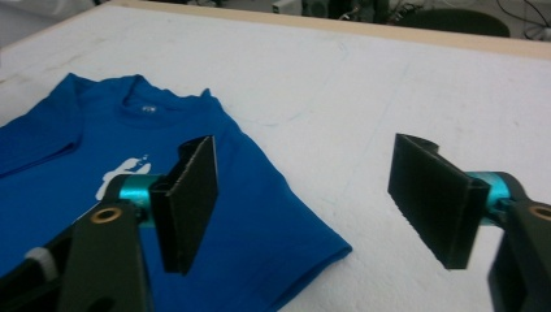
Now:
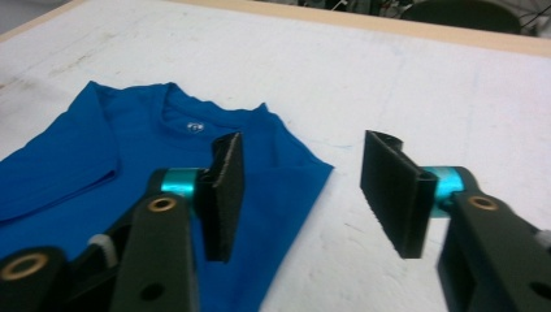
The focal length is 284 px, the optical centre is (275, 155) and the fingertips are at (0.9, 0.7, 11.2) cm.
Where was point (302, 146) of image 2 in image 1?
[233, 124]
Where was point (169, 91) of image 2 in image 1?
[136, 82]
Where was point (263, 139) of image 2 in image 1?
[200, 119]
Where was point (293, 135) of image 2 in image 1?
[228, 115]
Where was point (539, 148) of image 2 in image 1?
[444, 125]
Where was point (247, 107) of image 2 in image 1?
[196, 93]
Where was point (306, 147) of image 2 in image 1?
[237, 125]
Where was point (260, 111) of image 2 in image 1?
[204, 95]
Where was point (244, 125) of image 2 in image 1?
[189, 108]
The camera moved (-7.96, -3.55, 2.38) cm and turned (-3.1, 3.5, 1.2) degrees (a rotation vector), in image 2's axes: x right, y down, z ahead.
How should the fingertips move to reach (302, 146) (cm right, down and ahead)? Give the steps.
Same point in image 1: (233, 124)
Lens distortion: small
With the camera's turn undone = (233, 124) rotated by (3.1, -3.5, -1.2) degrees = (214, 109)
Parallax in x = 214 - 302 = -88 px
Pixels from centre = 214 - 275 = -61 px
Depth = (focal length * move right - pixels from centre * move ahead) / parallax = (284 * (-7.96) - (-61) * 2.38) / (-88) = (-2260.64 - (-145.18)) / (-88) = -2115.46 / (-88) = 24.0 cm
Right of the camera = (x - centre x) * depth / focal length = (302 - 275) * 24.0 / 284 = 2.3 cm
Down from the camera = (y - centre y) * depth / focal length = (146 - 155) * 24.0 / 284 = -0.8 cm
Offset = (right, down, depth) - fingertips = (2.3, -0.8, 24.0) - (0.9, 0.7, 11.2) = (1.4, -1.5, 12.8) cm
Between the fingers? no
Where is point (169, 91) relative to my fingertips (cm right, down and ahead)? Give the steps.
Same point in image 1: (136, 82)
Lens distortion: small
With the camera's turn undone = (136, 82) rotated by (3.1, -3.5, -1.2) degrees = (110, 66)
Parallax in x = 110 - 169 = -59 px
Pixels from centre = 110 - 275 = -165 px
Depth = (focal length * move right - pixels from centre * move ahead) / parallax = (284 * (-7.96) - (-165) * 2.38) / (-59) = (-2260.64 - (-392.7)) / (-59) = -1867.94 / (-59) = 31.7 cm
Right of the camera = (x - centre x) * depth / focal length = (169 - 275) * 31.7 / 284 = -11.8 cm
Down from the camera = (y - centre y) * depth / focal length = (91 - 155) * 31.7 / 284 = -7.1 cm
Offset = (right, down, depth) - fingertips = (-11.8, -7.1, 31.7) - (0.9, 0.7, 11.2) = (-12.7, -7.8, 20.5) cm
Between the fingers? no
